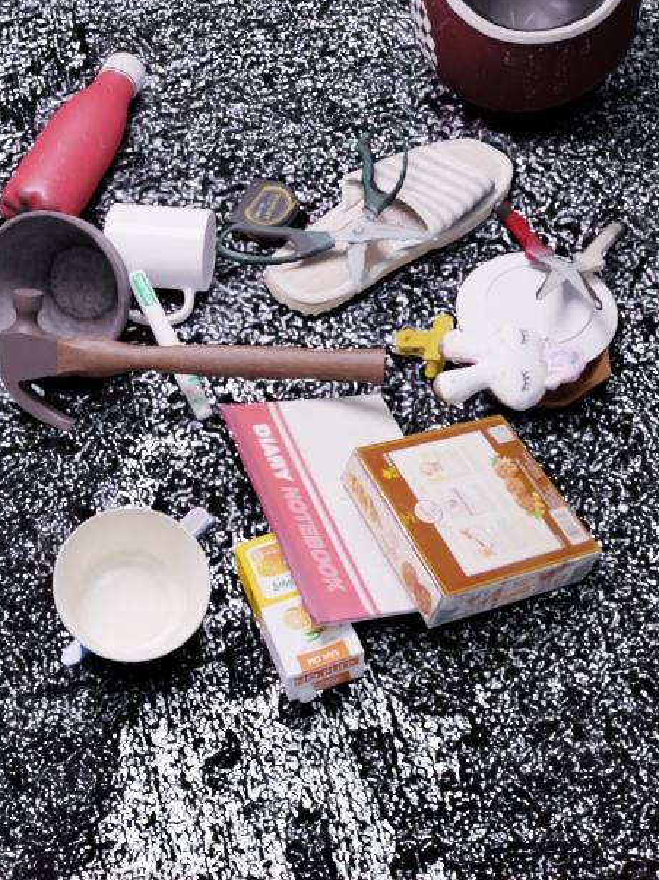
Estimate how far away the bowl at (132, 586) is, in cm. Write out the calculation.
Edge pixels: (52, 586), (211, 586)
True size across the line of sight ≈ 11.9 cm
Size in the image = 211 - 52 = 159 px
Focal length ≈ 1340 px
Depth = focal length · true size / size in the image = 1340 · 11.9 / 159 = 100.3 cm
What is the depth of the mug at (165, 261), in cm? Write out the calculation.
Edge pixels: (173, 206), (173, 324)
True size across the line of sight ≈ 10.7 cm
Size in the image = 324 - 206 = 118 px
Depth = focal length · true size / size in the image = 1340 · 10.7 / 118 = 121.5 cm
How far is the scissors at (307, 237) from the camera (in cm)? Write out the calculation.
Edge pixels: (241, 263), (407, 150)
True size across the line of sight ≈ 18.3 cm
Size in the image = √((407 - 241)² + (263 - 150)²) = 201 px
Depth = focal length · true size / size in the image = 1340 · 18.3 / 201 = 122.0 cm
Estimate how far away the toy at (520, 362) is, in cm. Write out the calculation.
Edge pixels: (439, 345), (589, 359)
True size across the line of sight ≈ 12.3 cm
Size in the image = √((589 - 439)² + (359 - 345)²) = 151 px
Depth = focal length · true size / size in the image = 1340 · 12.3 / 151 = 109.2 cm
